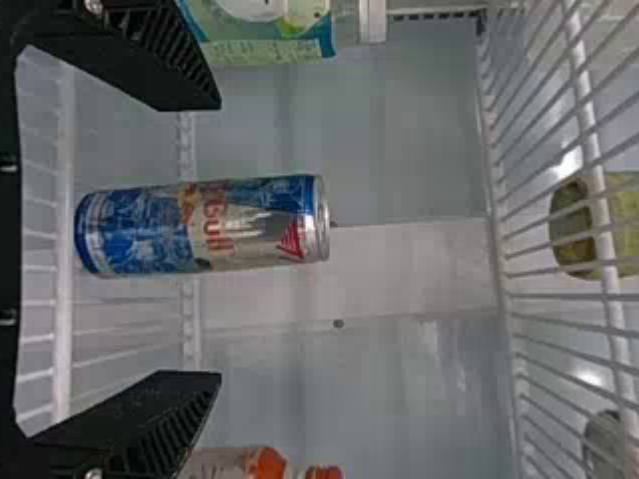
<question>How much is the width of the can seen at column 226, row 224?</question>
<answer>2.0 inches</answer>
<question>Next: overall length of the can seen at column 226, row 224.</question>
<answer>5.3 inches</answer>
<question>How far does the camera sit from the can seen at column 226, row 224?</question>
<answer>9.1 inches</answer>
